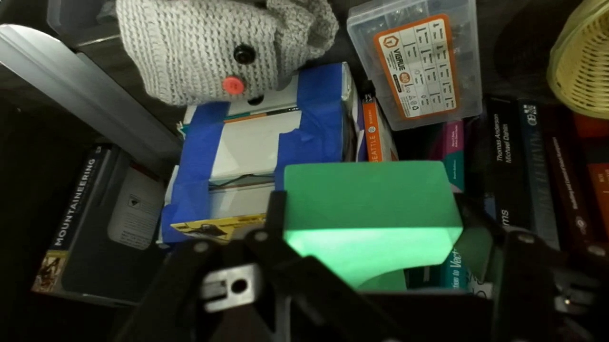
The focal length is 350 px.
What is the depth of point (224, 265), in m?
0.112
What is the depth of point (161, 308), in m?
0.085
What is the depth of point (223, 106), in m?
0.393
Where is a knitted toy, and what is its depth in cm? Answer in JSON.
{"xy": [204, 52], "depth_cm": 28.7}
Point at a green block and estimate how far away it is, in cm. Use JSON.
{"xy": [374, 199], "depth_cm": 14.6}
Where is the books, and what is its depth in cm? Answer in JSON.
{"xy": [506, 142], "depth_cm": 36.0}
